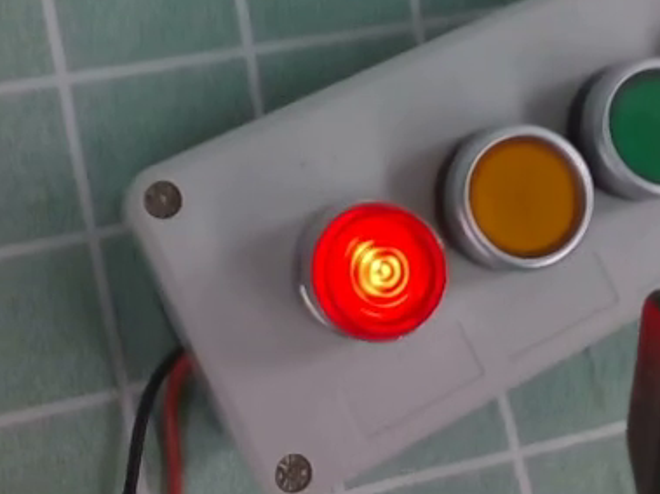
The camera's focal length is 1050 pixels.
Operator: What does the lit switch measure across?
Robot: 2.5 cm
Operator: Looking at this photo, what's the depth of the lit switch?
Robot: 18.4 cm
